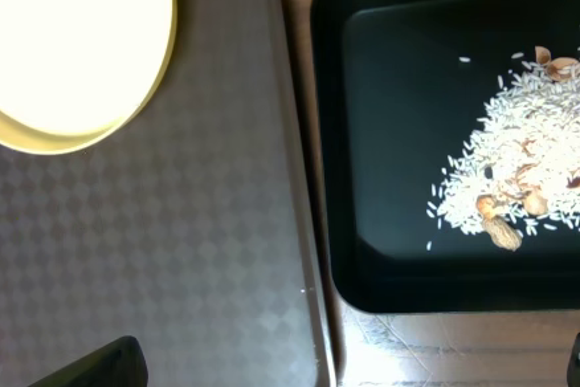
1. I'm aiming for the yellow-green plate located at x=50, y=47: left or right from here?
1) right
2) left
2)
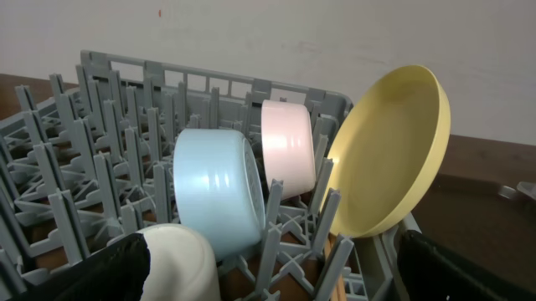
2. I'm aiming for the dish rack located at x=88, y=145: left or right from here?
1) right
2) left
2)
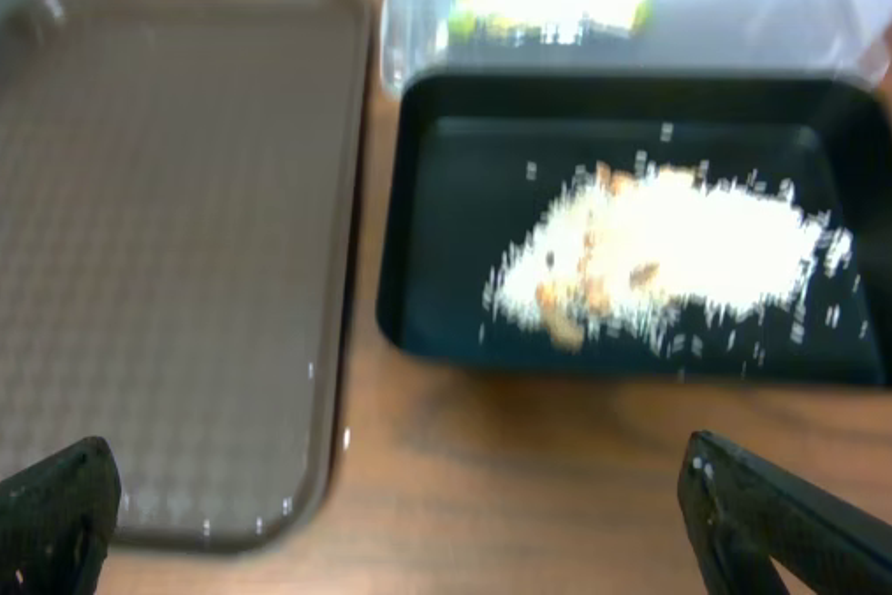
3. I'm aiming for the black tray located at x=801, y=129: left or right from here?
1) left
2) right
2)
